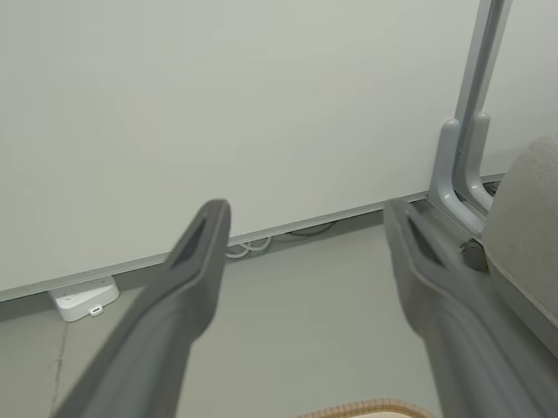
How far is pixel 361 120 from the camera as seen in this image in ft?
2.251

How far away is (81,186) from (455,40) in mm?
636

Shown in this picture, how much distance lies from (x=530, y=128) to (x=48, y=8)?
2.950 feet

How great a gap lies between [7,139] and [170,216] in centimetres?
24.2

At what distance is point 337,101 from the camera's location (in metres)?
0.650

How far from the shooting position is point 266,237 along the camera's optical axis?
77.0cm

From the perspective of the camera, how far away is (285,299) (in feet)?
2.390

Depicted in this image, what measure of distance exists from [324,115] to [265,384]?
41.9cm

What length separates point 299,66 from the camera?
59.8cm

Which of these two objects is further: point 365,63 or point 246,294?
point 246,294

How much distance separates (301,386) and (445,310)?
57.9cm

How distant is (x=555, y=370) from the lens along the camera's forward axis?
587 mm

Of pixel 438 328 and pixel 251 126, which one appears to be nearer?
pixel 438 328

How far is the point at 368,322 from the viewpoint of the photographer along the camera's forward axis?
68.1cm

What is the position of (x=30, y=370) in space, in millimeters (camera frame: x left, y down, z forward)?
(362, 237, 637)

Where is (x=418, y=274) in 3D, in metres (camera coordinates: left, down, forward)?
(-0.026, 0.012, 0.075)

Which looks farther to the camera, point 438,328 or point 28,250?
point 28,250

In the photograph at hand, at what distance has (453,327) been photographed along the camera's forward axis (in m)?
0.065

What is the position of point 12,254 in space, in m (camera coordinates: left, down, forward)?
(0.387, 0.066, 0.631)

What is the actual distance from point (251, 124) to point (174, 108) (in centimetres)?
11.7

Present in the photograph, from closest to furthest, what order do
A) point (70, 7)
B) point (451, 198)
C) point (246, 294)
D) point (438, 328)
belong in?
1. point (438, 328)
2. point (70, 7)
3. point (246, 294)
4. point (451, 198)

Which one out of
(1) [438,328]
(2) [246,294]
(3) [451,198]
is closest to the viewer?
(1) [438,328]

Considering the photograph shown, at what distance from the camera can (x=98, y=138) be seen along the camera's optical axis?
1.878 ft
